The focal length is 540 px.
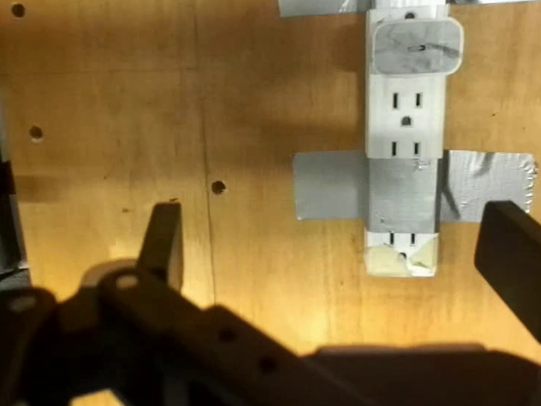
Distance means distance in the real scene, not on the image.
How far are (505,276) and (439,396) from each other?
6.8 cm

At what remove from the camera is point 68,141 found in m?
0.38

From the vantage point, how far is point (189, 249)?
0.40 metres

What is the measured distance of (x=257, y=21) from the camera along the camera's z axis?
1.124 ft

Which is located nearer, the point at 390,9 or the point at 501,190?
the point at 390,9

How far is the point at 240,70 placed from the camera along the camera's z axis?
35.3 cm

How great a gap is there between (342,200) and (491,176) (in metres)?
0.10

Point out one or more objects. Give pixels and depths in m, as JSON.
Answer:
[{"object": "strip", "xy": [405, 125], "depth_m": 0.327}]

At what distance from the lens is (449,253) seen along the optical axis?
376 millimetres

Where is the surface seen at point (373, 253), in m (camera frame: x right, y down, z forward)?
(0.067, 0.033, 0.360)

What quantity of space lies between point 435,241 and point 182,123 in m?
0.18

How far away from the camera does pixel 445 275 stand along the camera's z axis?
38.1 centimetres

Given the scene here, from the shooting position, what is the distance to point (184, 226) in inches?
15.42

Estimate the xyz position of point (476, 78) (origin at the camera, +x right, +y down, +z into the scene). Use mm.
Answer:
(127, -77, 340)

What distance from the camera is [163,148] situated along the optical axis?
37.4 centimetres

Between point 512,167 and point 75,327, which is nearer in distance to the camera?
point 75,327

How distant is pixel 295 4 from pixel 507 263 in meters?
0.24
